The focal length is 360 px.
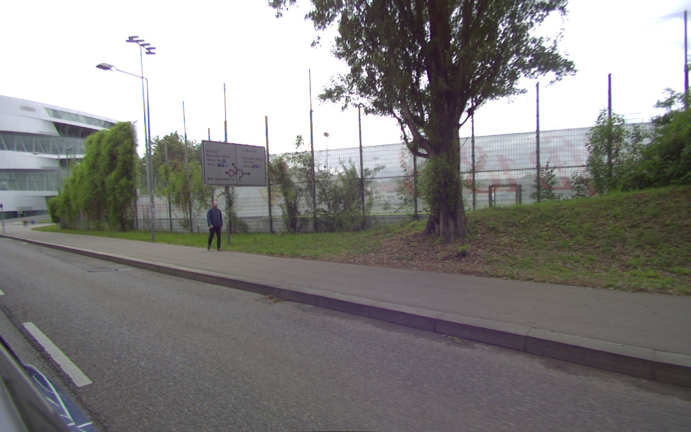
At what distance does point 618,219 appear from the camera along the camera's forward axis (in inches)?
329

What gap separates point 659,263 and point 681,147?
487cm

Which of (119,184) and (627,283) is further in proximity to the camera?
(119,184)

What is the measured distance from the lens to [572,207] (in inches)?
374

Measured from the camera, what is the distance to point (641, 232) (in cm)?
774

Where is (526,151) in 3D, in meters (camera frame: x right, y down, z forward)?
(7.81, -2.60, 15.02)

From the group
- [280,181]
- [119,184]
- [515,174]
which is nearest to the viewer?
[515,174]

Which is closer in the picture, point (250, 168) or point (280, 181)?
point (250, 168)

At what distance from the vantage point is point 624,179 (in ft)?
37.5

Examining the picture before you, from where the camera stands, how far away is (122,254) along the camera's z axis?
12839mm

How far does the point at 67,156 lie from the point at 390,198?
3583cm

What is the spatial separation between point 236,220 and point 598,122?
16661 mm

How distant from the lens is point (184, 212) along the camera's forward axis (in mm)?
22633

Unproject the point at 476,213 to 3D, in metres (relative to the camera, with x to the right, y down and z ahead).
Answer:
(4.06, -0.05, 10.66)

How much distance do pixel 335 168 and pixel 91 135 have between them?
84.8 feet

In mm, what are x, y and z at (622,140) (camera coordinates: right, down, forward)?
(9820, -2498, 12468)

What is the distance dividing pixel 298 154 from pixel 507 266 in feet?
41.7

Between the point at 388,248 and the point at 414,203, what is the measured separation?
22.0 feet

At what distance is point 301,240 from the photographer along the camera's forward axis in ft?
44.1

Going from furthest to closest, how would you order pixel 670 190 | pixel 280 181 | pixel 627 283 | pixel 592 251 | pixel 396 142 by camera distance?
pixel 280 181 > pixel 396 142 > pixel 670 190 > pixel 592 251 > pixel 627 283

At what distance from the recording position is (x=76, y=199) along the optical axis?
33953 mm

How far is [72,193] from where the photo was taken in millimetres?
34126

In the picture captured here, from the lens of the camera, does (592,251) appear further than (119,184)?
No
